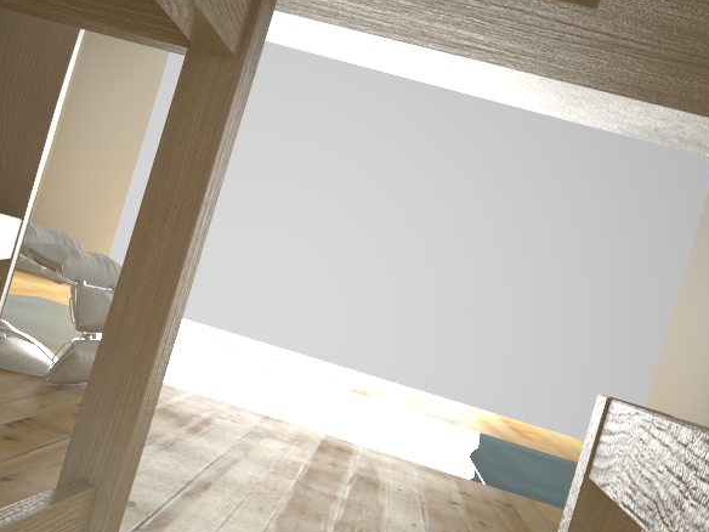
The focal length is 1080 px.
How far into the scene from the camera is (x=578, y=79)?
3.48ft

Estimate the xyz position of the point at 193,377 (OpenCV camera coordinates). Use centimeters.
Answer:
(-67, 46, 445)

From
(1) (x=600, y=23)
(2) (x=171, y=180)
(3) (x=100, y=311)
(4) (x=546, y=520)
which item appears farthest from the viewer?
(4) (x=546, y=520)

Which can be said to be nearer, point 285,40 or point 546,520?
point 546,520

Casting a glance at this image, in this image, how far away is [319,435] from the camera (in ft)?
12.4

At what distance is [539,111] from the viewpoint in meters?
8.91

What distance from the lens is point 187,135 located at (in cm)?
94

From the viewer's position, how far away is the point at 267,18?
98 cm

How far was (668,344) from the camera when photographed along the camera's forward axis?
29.0 feet

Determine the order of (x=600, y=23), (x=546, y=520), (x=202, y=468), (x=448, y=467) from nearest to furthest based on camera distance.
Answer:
(x=600, y=23)
(x=202, y=468)
(x=546, y=520)
(x=448, y=467)

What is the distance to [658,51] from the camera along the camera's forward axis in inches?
35.9

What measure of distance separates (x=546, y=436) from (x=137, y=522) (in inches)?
250

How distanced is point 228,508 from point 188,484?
151mm

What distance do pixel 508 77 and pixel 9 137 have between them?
714 centimetres

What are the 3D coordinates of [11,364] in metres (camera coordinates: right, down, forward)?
(-1.00, 0.29, 3.07)

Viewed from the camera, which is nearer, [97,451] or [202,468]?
[97,451]

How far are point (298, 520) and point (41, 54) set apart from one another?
1271 mm

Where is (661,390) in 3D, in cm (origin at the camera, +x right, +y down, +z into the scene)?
(242, 99, 882)

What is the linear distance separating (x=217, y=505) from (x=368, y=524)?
1.45 ft

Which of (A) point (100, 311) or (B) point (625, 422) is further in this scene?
(A) point (100, 311)

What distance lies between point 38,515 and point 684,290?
8555 mm

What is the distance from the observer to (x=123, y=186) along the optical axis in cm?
905

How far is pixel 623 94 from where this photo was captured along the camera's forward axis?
1.07 metres
